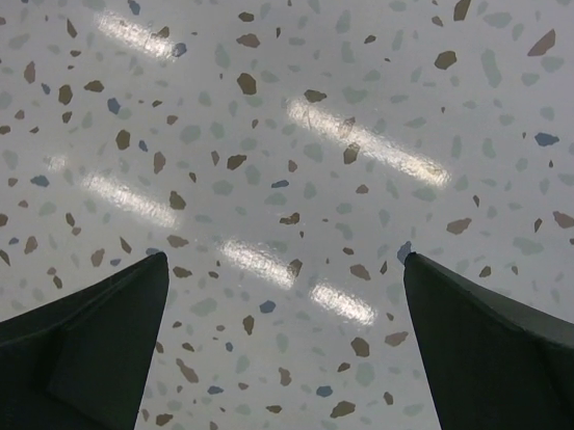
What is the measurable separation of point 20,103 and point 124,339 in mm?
384

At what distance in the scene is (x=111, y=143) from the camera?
15.33 inches

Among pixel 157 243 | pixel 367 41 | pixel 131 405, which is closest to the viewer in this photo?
pixel 131 405

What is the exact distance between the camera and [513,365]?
7.8 centimetres

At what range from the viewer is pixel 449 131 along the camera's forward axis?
0.356 meters

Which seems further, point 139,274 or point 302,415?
point 302,415

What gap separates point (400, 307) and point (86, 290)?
323mm

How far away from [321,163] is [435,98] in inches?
4.47

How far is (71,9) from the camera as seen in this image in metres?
0.377

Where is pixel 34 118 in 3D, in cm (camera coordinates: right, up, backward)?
(-24.5, 9.3, -39.4)

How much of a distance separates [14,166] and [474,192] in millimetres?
440

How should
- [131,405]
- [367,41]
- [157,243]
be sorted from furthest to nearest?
[157,243]
[367,41]
[131,405]

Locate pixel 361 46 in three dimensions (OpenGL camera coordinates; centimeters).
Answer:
(6.5, 14.8, -35.5)

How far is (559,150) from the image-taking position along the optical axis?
0.348m

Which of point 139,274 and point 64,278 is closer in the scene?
point 139,274

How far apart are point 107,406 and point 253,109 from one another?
307mm

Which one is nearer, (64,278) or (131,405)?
(131,405)

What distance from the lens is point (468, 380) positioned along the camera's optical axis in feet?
0.319

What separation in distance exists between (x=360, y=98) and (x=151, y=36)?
0.199 m

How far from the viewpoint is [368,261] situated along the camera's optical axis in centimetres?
37.8

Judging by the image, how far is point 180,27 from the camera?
369 mm

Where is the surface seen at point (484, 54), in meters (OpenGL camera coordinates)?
(0.168, 0.137, -0.345)

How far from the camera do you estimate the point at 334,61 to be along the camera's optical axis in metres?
0.359
